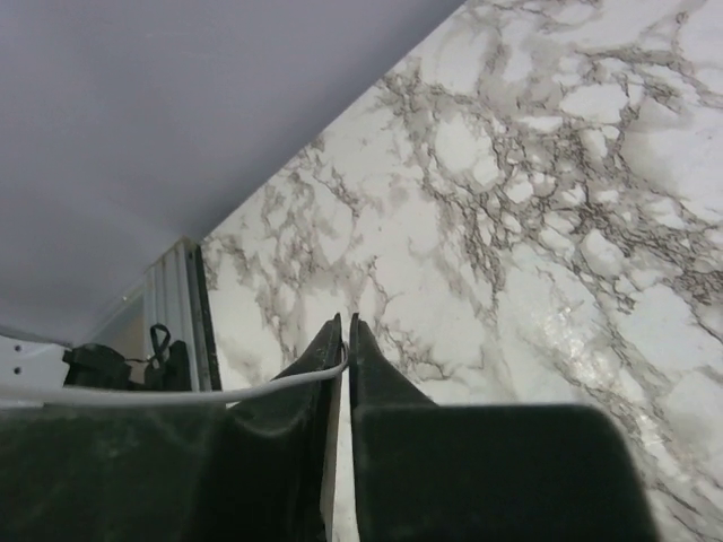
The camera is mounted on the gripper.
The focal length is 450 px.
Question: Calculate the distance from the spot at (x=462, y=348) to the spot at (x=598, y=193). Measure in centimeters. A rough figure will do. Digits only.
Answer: 16

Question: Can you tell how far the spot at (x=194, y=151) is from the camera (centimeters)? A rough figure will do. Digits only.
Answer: 60

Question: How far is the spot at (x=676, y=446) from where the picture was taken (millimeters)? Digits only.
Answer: 243

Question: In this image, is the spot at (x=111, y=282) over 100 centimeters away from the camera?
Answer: no

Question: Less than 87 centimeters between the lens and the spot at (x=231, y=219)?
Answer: yes

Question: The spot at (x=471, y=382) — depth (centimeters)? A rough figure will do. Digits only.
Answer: 33

